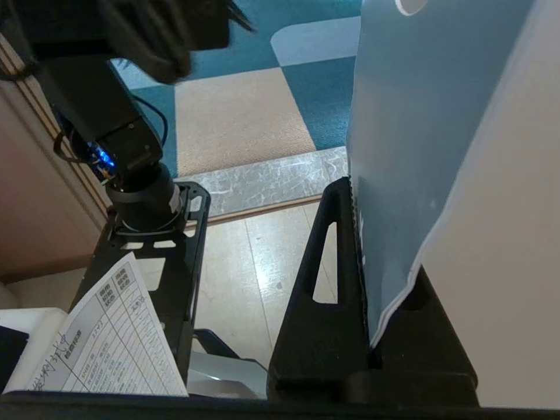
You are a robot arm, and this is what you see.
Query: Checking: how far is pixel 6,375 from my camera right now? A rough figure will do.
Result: 0.2 m
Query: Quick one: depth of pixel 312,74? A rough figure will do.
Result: 1.9 m
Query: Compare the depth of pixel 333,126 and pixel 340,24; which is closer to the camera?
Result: Pixel 333,126
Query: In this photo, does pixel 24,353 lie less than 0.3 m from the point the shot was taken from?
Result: Yes
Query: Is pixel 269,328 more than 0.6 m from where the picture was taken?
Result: Yes
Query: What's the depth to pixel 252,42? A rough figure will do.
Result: 2.2 m
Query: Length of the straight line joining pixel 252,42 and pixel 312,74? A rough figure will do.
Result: 0.5 m
